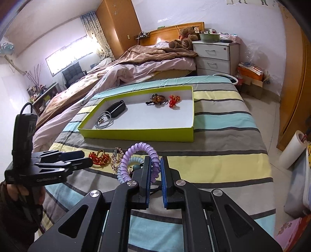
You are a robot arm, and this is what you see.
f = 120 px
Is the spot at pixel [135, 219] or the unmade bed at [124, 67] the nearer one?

spot at pixel [135, 219]

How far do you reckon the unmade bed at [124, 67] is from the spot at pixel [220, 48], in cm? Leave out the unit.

84.5

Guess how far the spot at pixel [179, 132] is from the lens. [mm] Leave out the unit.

184

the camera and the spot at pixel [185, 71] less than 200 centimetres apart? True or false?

true

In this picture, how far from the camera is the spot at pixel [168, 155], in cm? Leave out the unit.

18.9

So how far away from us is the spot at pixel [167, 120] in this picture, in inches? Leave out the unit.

9.7

